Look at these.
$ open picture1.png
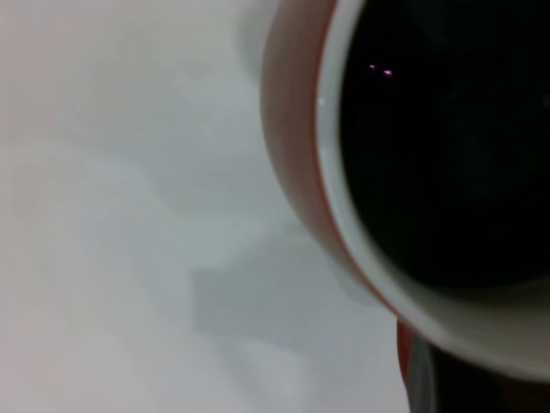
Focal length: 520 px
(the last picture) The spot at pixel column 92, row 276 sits 0.172 meters from the camera.
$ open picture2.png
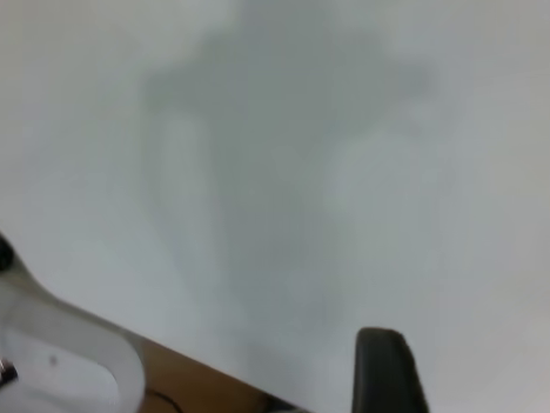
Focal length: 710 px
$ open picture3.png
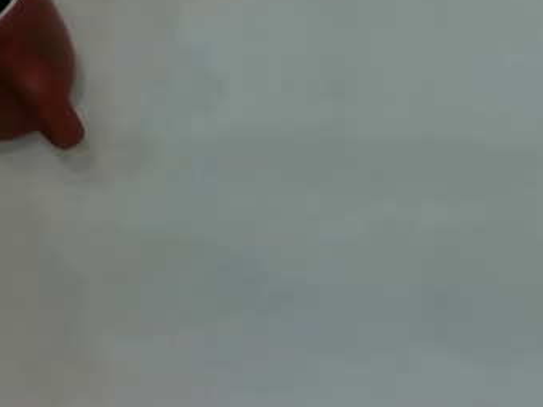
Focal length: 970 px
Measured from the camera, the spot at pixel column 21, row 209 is 0.544 meters away.
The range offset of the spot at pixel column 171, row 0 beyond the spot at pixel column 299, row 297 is 0.104 meters.
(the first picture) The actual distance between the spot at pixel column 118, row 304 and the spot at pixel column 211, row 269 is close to 0.034 meters.
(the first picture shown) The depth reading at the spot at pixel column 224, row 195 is 0.167 meters.
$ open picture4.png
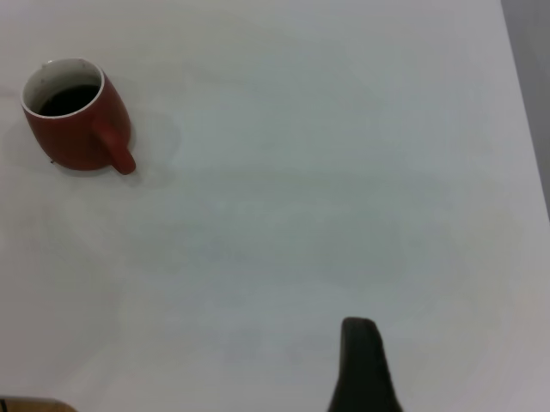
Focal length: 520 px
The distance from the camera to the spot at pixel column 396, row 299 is 0.488 meters.
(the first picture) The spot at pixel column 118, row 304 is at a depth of 0.175 meters.
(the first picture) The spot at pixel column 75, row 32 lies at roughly 0.153 meters from the camera.
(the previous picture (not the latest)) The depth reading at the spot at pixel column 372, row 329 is 0.498 meters.
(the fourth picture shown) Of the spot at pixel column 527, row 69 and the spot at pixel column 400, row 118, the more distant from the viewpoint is the spot at pixel column 527, row 69.
